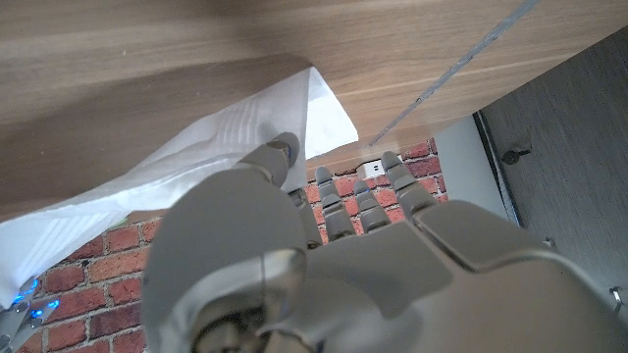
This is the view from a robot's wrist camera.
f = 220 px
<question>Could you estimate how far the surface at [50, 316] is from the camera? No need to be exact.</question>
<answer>60 cm</answer>
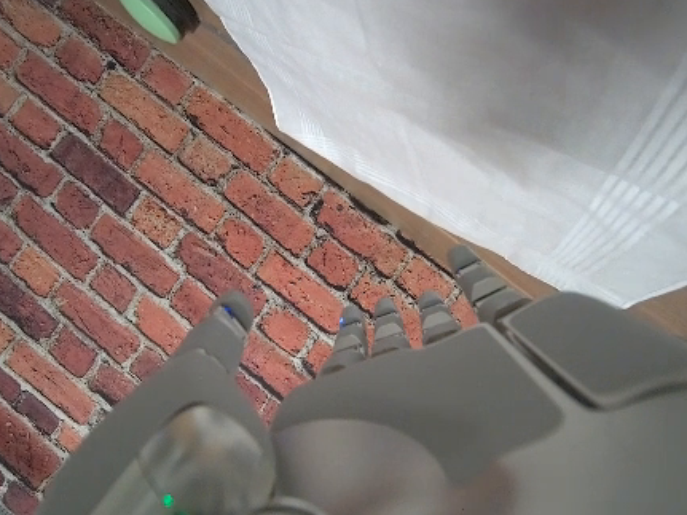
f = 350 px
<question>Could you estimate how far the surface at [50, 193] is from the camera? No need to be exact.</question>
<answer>64 cm</answer>
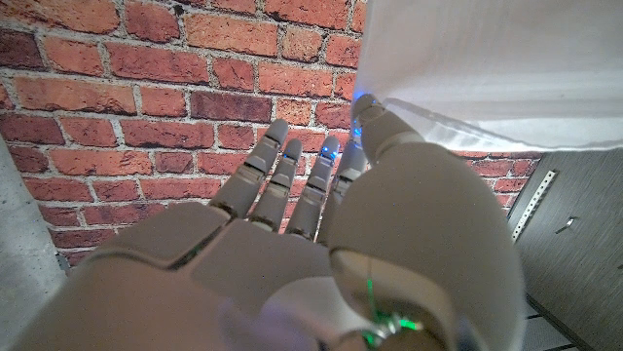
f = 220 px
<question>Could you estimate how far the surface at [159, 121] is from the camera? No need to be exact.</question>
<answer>49 cm</answer>
